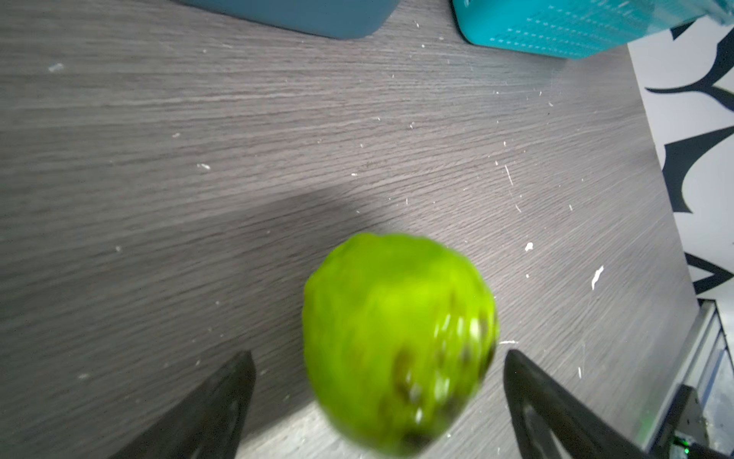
As for the point at column 518, row 388 and the point at column 265, row 181, the farther away is the point at column 265, row 181.
From the viewpoint of this photo, the point at column 202, row 295 is 4 inches away.
The distance between the lens and the point at column 85, row 74 is 4 inches.
From the viewpoint of this photo, the point at column 163, row 113 is 4 inches away.
The z-distance from the camera to the point at column 121, row 365 is 3 inches.
The segment joining the point at column 518, row 388 and the point at column 163, row 113 has a length of 6 inches.
The depth at the point at column 206, row 214 is 4 inches.
